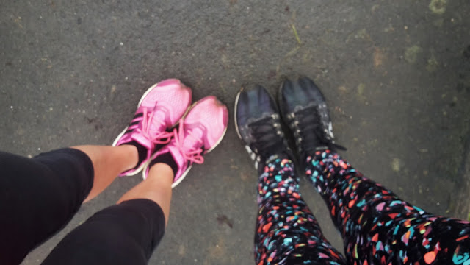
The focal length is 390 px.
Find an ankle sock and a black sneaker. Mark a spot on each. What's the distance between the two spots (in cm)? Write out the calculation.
Ankle sock: at (165, 160), depth ≈ 92.0 cm
Black sneaker: at (306, 116), depth ≈ 96.5 cm
Gap across the image ≈ 35.6 cm
Depth gap = 96.5 − 92.0 = 4.5 cm
Distance = √(gap across the image² + depth gap²) = √(35.6² + 4.5²) = 35.9 cm
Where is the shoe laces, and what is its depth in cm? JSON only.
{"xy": [314, 126], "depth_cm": 95.4}
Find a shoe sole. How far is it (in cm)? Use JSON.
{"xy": [125, 129], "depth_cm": 94.9}
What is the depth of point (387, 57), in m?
0.936
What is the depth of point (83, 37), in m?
0.940
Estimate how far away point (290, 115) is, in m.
0.967
